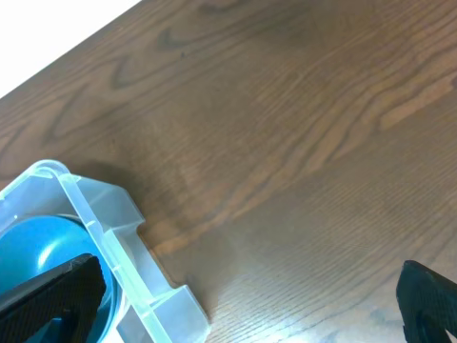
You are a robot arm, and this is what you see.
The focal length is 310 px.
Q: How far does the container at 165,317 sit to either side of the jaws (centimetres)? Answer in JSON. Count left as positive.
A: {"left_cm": 8.4}
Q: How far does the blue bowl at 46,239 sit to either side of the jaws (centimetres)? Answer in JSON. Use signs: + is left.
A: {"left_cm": 25.7}
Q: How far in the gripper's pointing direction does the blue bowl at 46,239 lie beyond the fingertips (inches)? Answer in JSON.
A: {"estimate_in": 9.7}
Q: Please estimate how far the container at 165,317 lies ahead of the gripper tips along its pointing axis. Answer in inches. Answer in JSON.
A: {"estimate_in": 6.1}
